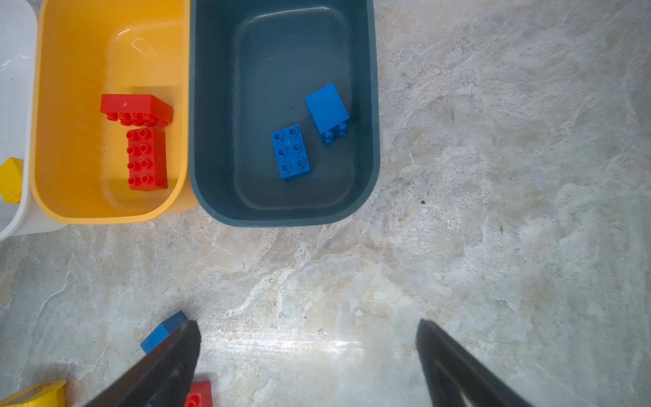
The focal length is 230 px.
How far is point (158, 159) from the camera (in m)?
0.26
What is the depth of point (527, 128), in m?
0.23
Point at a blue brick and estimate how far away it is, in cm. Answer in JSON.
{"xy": [324, 102], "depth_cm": 22.3}
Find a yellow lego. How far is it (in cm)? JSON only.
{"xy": [44, 390], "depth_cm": 25.3}
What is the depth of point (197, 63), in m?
0.21
